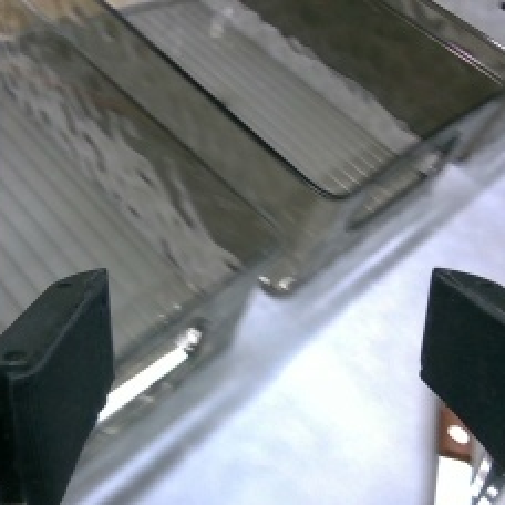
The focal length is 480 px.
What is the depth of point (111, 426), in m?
0.174
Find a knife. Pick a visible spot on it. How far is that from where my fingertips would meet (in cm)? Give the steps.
Where the fingertips would meet: pixel (271, 298), depth ~ 11.4 cm
Knife: pixel (452, 437), depth ~ 20.6 cm
Forward = object depth - fingertip depth = 20.6 - 11.4 = 9.2 cm
Right of the fingertips ~ 8.6 cm
Down from the fingertips ~ 6.6 cm
Total distance = sqrt(forward**2 + right**2 + down**2) = sqrt(9.2**2 + 8.6**2 + 6.6**2) = 14.2 cm
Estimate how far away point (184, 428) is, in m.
0.196
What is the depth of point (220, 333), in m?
0.193
